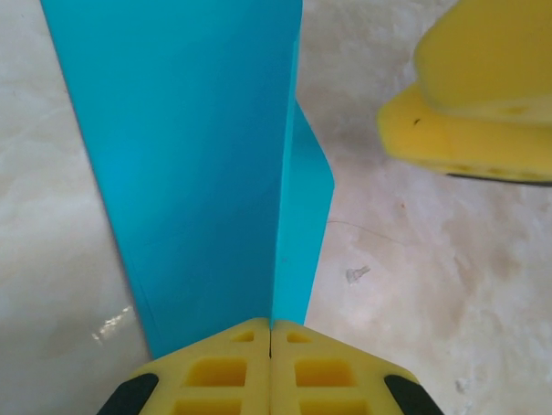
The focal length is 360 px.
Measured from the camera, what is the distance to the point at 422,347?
155mm

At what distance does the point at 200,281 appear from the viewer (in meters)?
0.112

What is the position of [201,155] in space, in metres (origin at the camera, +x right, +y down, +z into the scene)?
(-0.027, -0.018, 0.128)

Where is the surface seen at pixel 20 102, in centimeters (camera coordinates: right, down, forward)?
(-7.5, -3.1, 10.3)

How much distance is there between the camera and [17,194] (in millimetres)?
95

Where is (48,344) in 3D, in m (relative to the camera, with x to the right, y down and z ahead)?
(-0.057, 0.034, 0.088)

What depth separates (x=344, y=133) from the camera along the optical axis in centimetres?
17.6

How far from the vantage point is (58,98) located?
0.359 feet

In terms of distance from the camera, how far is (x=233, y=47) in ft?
0.504

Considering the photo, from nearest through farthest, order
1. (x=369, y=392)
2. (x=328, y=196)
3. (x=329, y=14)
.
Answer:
1. (x=369, y=392)
2. (x=328, y=196)
3. (x=329, y=14)

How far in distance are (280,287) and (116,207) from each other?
61mm

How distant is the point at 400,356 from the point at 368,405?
0.330ft

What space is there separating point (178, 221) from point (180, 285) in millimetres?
20

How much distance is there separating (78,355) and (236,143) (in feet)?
0.284

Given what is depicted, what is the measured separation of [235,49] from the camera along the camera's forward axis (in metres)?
0.154

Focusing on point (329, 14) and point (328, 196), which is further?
point (329, 14)

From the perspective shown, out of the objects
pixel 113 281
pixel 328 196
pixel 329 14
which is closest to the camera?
pixel 113 281

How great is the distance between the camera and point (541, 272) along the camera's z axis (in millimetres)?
232

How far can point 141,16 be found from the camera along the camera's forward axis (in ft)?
0.442

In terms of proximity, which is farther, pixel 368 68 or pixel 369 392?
pixel 368 68

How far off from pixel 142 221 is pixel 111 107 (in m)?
0.040

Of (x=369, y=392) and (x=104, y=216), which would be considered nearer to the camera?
(x=369, y=392)

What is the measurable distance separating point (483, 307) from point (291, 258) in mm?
119
